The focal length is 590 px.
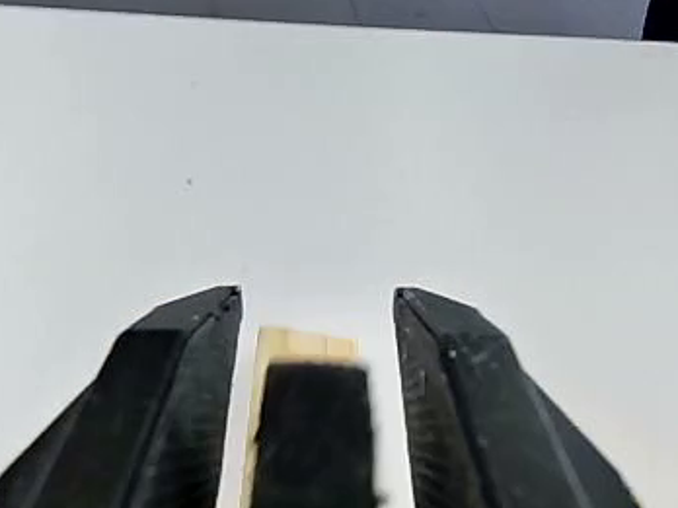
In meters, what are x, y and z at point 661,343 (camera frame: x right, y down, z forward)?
(0.134, 0.038, 0.247)

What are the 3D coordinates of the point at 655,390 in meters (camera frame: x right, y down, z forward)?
(0.123, 0.053, 0.229)

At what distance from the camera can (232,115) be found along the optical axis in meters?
0.324

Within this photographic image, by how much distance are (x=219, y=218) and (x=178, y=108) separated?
0.291 feet

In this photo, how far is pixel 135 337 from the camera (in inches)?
2.82

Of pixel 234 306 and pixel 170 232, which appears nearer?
pixel 234 306

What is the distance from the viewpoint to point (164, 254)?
250 millimetres

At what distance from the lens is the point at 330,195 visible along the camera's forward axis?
11.38 inches

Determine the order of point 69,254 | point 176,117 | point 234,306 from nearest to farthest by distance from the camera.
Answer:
1. point 234,306
2. point 69,254
3. point 176,117

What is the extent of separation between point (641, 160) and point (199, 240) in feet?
0.825

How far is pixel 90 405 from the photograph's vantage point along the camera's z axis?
2.45 inches

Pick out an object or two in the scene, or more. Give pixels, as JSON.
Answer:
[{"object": "black-tipped crossbar", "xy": [302, 499]}]

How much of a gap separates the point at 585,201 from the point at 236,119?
18.9 centimetres

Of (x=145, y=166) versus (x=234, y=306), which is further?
(x=145, y=166)

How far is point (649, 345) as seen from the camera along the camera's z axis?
245mm

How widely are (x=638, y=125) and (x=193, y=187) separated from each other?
26.8 centimetres

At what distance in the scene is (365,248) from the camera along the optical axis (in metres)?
0.267

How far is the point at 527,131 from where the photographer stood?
34.7 cm
